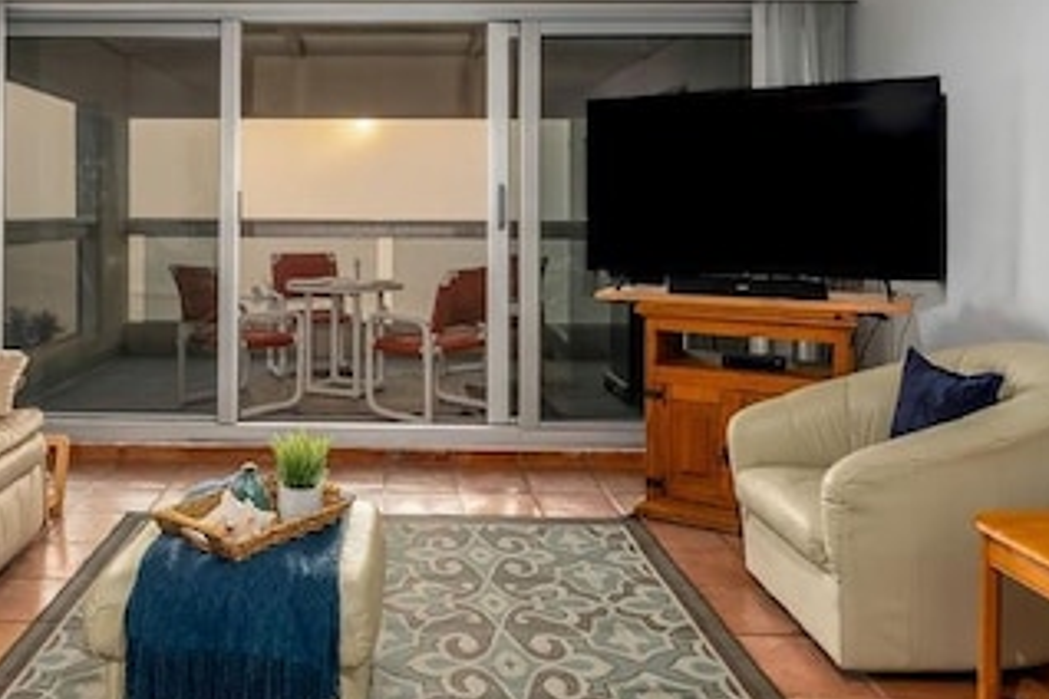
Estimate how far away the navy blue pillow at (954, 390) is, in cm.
270.5
